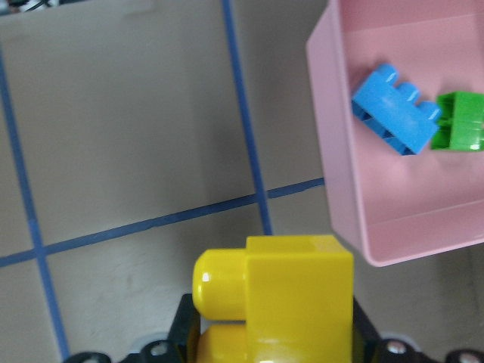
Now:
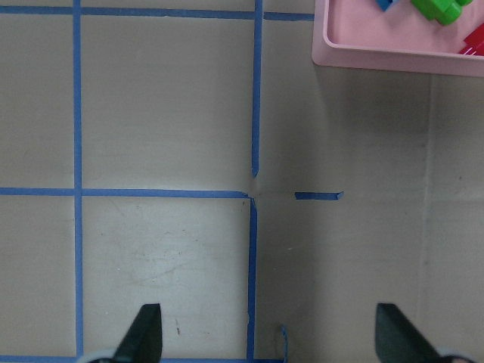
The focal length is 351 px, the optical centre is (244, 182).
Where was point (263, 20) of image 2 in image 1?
[268, 200]
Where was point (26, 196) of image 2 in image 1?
out of view
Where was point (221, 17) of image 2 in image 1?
[218, 210]
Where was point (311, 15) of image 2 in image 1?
[320, 179]
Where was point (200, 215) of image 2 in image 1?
out of view
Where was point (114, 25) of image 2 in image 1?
[92, 255]
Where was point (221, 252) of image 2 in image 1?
out of view
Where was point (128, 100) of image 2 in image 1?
[131, 337]
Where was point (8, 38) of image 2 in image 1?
out of view
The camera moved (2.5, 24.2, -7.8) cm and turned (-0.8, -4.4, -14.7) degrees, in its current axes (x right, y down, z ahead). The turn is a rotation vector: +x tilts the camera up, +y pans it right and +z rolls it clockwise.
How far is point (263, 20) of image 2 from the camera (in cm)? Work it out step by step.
Same point in image 1: (268, 200)
Lens distortion: small
With the camera's turn undone = (268, 200) rotated by (0.8, 4.4, 14.7) degrees = (290, 204)
Parallax in y = 204 − 20 = 184 px
Pixels from centre = 204 − 182 = 22 px
Depth = (focal length × move down − pixels from centre × move ahead) / parallax = (351 × 24.2 − 22 × (-7.8)) / 184 = (8494.2 − (-171.6)) / 184 = 8665.8 / 184 = 47.1 cm
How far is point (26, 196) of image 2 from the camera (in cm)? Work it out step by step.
Same point in image 1: out of view, so can't triangulate
Depth ≈ 47.6 cm
